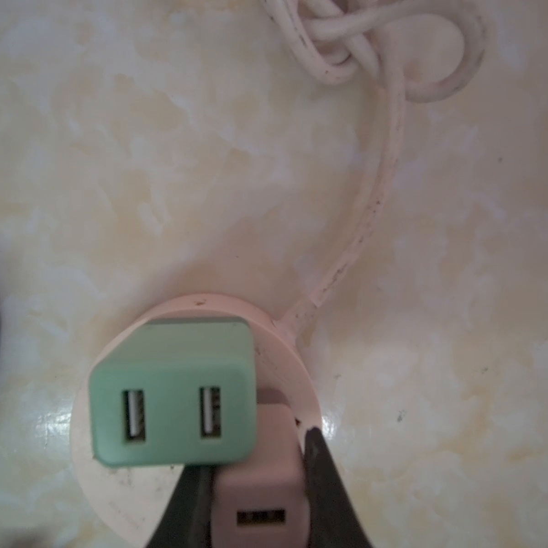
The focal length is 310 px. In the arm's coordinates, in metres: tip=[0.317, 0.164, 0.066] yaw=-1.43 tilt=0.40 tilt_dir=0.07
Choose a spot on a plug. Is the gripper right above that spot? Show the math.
Plug: at (172, 385)
Going straight down, the gripper lands at: (253, 450)
Gap right in the image ≈ -0.019 m
Gap up in the image ≈ 0.027 m
Image right, in the arm's axes = (cos(yaw), sin(yaw)) = (cos(-1.43), sin(-1.43)) = (0.140, -0.990)
Image up, in the arm's axes = (-sin(yaw), cos(yaw)) = (0.990, 0.140)
Move = gap right × image right + gap up × image up = -0.019 × (0.140, -0.990) + 0.027 × (0.990, 0.140) = (0.024, 0.023) m
Goal = tip + move = (0.317, 0.164) + (0.024, 0.023) = (0.341, 0.187) m
Distance to move = √(0.024² + 0.023²) = 0.033 m
Lined up (within 0.02 m)? 0.033 ≥ 0.02, so no
